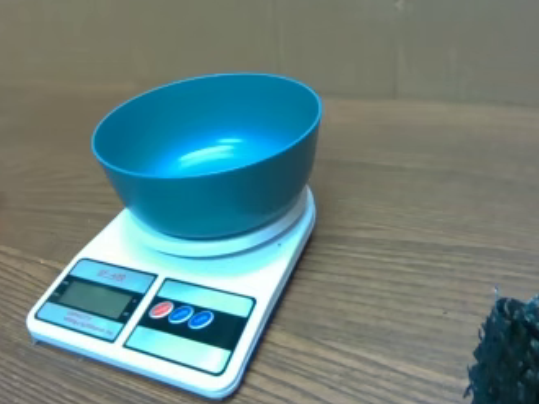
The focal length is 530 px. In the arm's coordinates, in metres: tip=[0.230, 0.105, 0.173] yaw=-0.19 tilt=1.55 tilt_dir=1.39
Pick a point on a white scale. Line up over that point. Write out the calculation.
White scale: pixel (159, 303)
Going straight down, the gripper lands: below the picture
Gap right in the picture: about -0.069 m
Gap up in the picture: about 0.187 m
Picture right, in the arm's axes = (cos(yaw), sin(yaw)) = (cos(-0.19), sin(-0.19)) = (0.982, -0.189)
Picture up, in the arm's axes = (-sin(yaw), cos(yaw)) = (0.189, 0.982)
Move = gap right * picture right + gap up * picture up = -0.069 * (0.982, -0.189) + 0.187 * (0.189, 0.982) = (-0.032, 0.197) m
Target = tip + move = (0.230, 0.105) + (-0.032, 0.197) = (0.198, 0.302) m
Distance to move = sqrt((-0.032)^2 + 0.197^2) = 0.200 m
Lined up before the move (within 0.02 m)? 0.200 >= 0.02, so no
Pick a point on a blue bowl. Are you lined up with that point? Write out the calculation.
Blue bowl: pixel (206, 143)
Going straight down, the gripper lands: below the picture
Gap right in the picture: about -0.041 m
Gap up in the picture: about 0.344 m
Picture right, in the arm's axes = (cos(yaw), sin(yaw)) = (cos(-0.19), sin(-0.19)) = (0.982, -0.189)
Picture up, in the arm's axes = (-sin(yaw), cos(yaw)) = (0.189, 0.982)
Move = gap right * picture right + gap up * picture up = -0.041 * (0.982, -0.189) + 0.344 * (0.189, 0.982) = (0.025, 0.346) m
Target = tip + move = (0.230, 0.105) + (0.025, 0.346) = (0.255, 0.451) m
Distance to move = sqrt(0.025^2 + 0.346^2) = 0.347 m
Lined up (within 0.02 m)? 0.347 >= 0.02, so no
